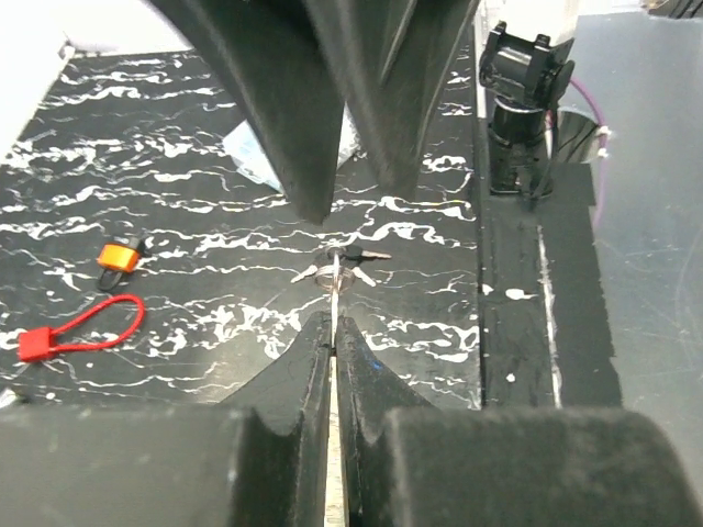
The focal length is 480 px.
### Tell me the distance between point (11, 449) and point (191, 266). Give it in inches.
About 22.0 in.

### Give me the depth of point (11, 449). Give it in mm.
31 mm.

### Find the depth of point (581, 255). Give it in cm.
I'd estimate 50.6 cm.

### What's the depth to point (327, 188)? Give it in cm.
Roughly 19.1 cm from the viewpoint.

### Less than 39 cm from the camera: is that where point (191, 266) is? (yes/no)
No.

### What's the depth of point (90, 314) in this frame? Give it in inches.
The camera is 21.3 in from point (90, 314).

